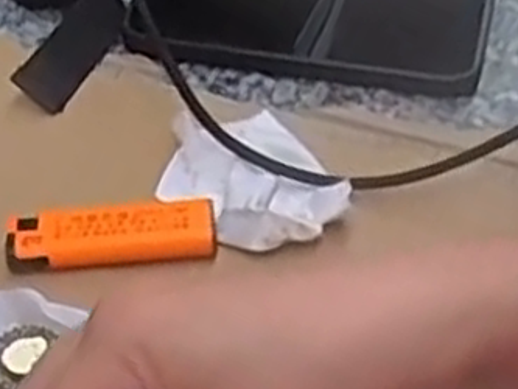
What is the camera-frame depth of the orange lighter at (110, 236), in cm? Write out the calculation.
Edges: (4, 245), (214, 226)
True size across the view ≈ 8.3 cm
Size in pixels = √((214 − 4)² + (245 − 226)²) = 211 px
Focal length ≈ 1090 px
Depth = focal length × true size / size in pixels = 1090 × 8.3 / 211 = 42.9 cm
